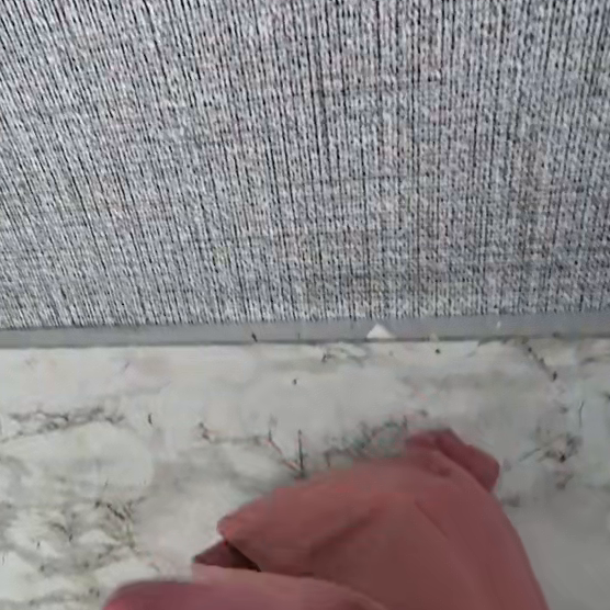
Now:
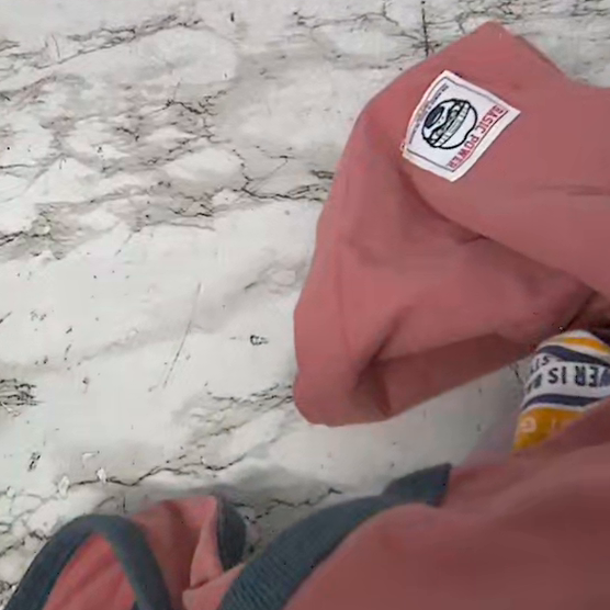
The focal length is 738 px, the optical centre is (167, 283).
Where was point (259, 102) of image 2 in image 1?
[173, 514]
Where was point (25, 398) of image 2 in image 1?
out of view
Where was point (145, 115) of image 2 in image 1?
[77, 513]
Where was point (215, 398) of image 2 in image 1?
out of view
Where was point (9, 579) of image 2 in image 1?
out of view
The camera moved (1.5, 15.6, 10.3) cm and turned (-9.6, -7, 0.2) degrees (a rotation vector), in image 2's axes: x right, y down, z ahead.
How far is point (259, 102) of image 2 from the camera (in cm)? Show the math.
In image 1: (173, 514)
Lens distortion: small, but non-square pixels can throw off triangulation
Depth ≈ 41.2 cm
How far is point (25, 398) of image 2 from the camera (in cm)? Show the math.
In image 1: out of view, so can't triangulate
Depth ≈ 36.4 cm
